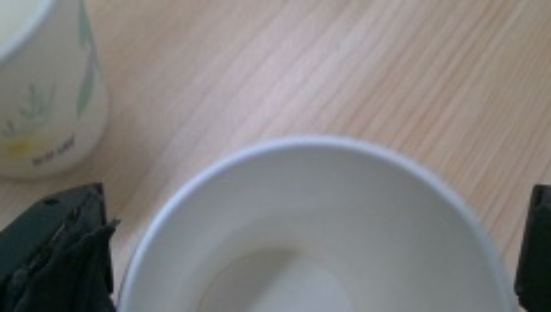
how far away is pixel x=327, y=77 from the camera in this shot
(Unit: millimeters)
It's 190mm away.
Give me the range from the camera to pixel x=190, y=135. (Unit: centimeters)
Its depth is about 17.8cm.
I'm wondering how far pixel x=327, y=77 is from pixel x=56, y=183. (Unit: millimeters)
Estimated: 103mm.
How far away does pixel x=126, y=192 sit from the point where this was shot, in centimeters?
16.9cm from the camera.
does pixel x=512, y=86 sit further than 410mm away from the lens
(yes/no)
No.
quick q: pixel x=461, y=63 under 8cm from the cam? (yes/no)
No.
